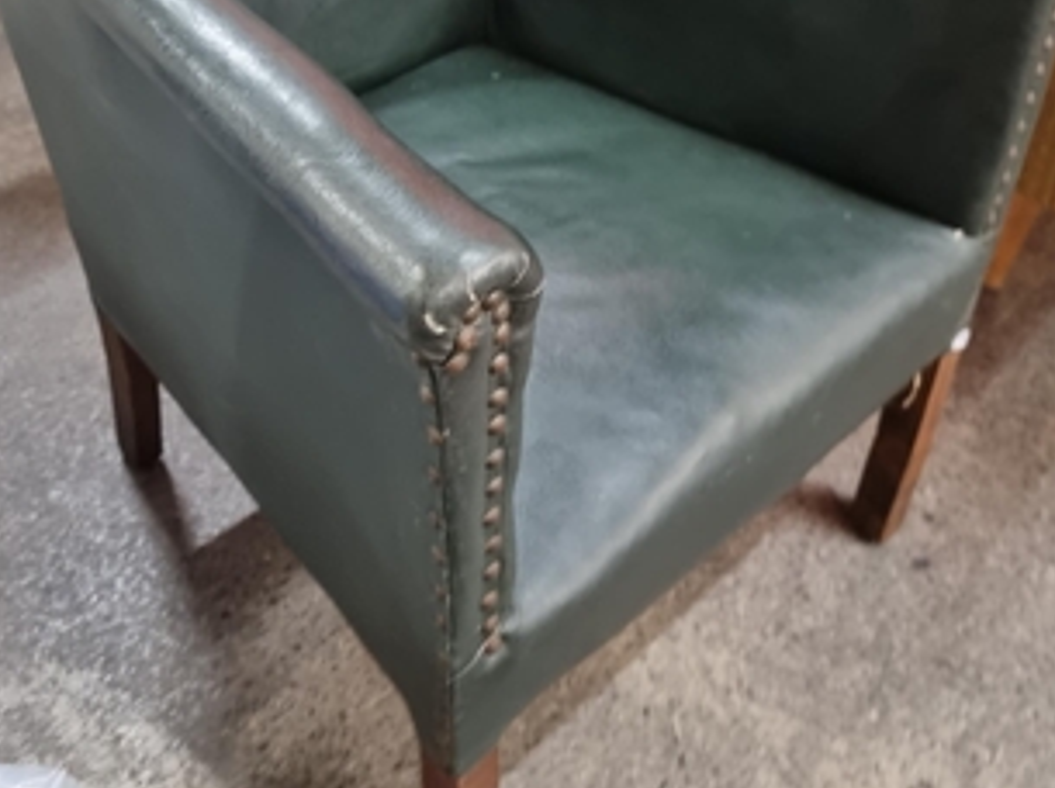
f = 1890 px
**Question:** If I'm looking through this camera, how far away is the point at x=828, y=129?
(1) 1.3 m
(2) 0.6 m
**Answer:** (1)

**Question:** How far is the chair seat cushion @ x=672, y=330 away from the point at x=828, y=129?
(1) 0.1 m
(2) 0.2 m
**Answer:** (2)

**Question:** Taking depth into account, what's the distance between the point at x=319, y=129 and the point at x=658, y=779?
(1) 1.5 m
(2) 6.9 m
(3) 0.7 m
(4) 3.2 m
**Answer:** (3)

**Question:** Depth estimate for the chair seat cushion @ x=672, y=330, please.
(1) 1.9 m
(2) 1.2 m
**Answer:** (2)

